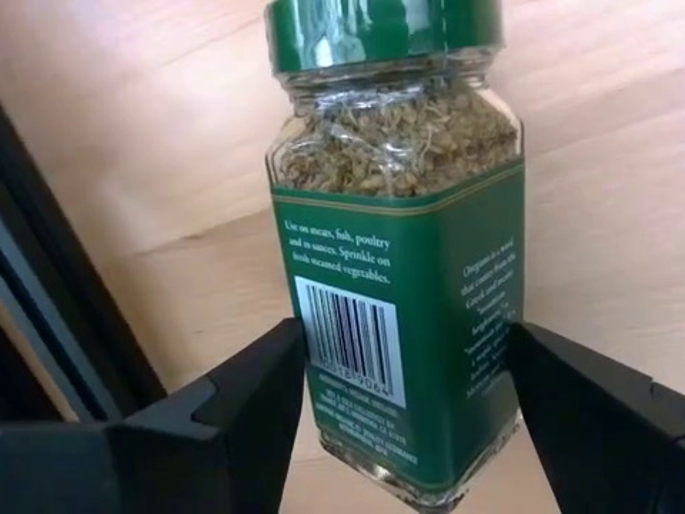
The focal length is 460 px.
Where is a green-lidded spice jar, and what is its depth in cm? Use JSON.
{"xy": [394, 271], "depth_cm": 8.1}
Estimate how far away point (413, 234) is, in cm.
7.7
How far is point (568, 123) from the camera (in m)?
0.107
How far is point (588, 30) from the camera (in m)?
0.099
